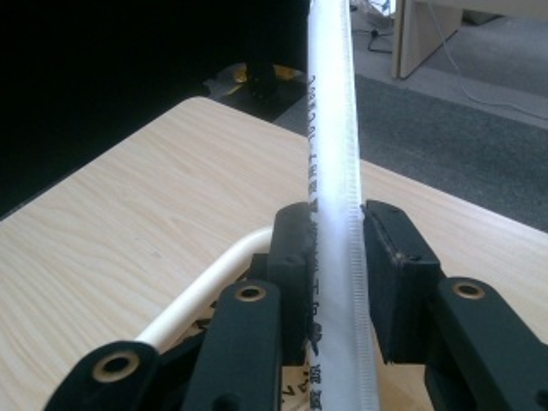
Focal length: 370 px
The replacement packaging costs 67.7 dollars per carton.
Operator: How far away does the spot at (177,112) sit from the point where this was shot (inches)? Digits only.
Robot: 19.8
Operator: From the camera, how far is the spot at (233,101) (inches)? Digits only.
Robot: 63.1
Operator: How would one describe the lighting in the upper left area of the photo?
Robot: Very dark, almost black
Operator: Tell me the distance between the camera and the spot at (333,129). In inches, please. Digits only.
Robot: 4.2
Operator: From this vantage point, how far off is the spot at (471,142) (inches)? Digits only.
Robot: 49.8
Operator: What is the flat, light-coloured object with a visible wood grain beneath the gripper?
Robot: It is a tabletop.
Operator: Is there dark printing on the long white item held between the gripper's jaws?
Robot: Yes, there is dark printing along the long white item.
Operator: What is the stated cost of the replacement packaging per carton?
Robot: The stated cost is 67.7 dollars per carton.
